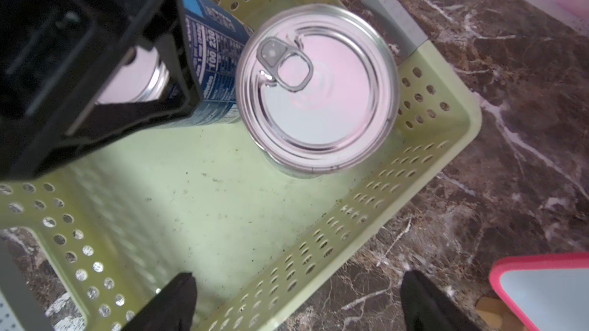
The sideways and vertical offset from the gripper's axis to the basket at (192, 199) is 10 cm left and 6 cm down.
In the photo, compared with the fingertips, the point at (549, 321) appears lower.
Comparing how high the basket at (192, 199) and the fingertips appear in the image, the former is higher.
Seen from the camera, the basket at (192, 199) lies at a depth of 23 cm.
